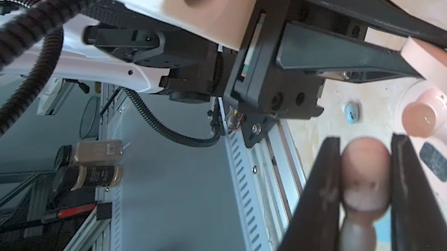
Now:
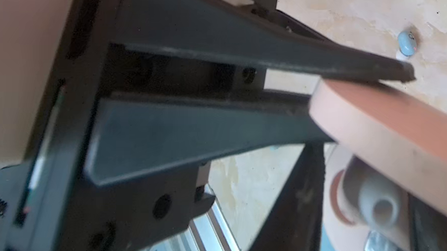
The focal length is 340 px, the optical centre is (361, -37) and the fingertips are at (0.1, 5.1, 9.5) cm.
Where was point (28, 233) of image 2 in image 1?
[245, 86]
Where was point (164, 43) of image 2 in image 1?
out of view
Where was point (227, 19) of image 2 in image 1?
out of view
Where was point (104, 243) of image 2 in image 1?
[277, 103]
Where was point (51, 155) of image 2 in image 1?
[258, 47]
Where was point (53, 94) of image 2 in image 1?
[257, 17]
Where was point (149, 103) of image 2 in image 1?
[312, 30]
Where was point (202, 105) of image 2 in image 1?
[341, 37]
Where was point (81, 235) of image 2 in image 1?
[269, 94]
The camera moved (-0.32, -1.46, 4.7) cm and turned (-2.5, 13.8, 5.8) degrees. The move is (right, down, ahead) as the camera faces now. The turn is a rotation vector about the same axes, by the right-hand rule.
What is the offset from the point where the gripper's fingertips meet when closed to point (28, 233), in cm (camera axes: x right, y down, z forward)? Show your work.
Same point in image 1: (245, 86)
Lens distortion: small
With the camera's turn undone = (245, 86) rotated by (2.5, -13.8, -5.8) degrees = (161, 99)
Disparity in y = 99 - 233 = -134 px
Pixels from centre = 99 - (-37) = 136 px
Depth = (focal length * move down - pixels from centre * move ahead) / disparity = (340 * (-1.46) - 136 * 4.7) / (-134) = (-496.4 - 639.2) / (-134) = -1135.6 / (-134) = 8.5 cm
Right of the camera ~ -8.4 cm
Down from the camera ~ 6.3 cm
Offset = (right, down, depth) - fingertips = (-8.4, 6.3, 8.5) - (0.1, 5.1, 9.5) = (-8.5, 1.2, -1.0) cm
Between the fingers? no
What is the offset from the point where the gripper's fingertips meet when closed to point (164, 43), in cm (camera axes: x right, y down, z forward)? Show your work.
Same point in image 1: out of view, so can't triangulate
Estimated depth ~ 9.0 cm
Right of the camera = (x - centre x) * depth / focal length = (164 - 361) * 9.0 / 340 = -5.2 cm
Down from the camera = (y - centre y) * depth / focal length = (43 - (-37)) * 9.0 / 340 = 2.1 cm
Offset = (right, down, depth) - fingertips = (-5.2, 2.1, 9.0) - (0.1, 5.1, 9.5) = (-5.3, -3.0, -0.5) cm
Between the fingers? no
